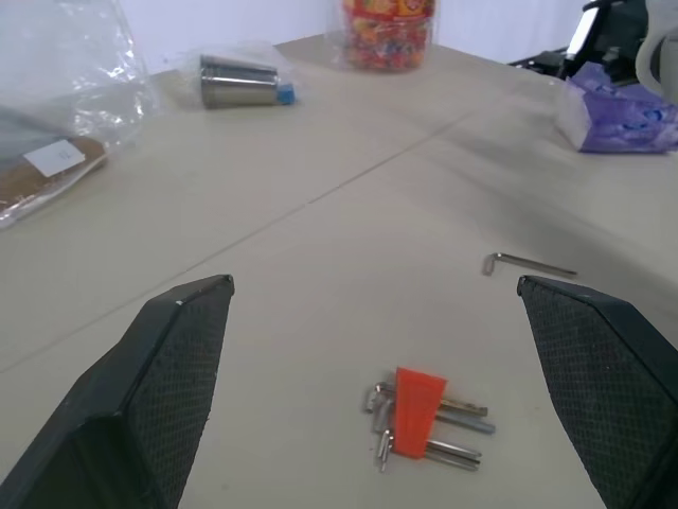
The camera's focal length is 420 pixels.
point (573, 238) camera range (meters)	0.359
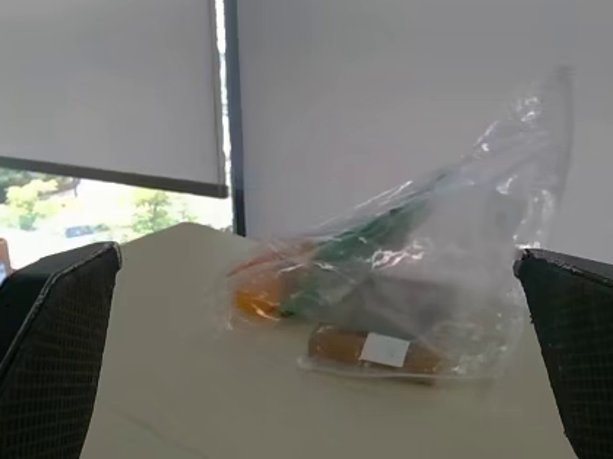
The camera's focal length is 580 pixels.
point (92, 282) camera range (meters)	0.086
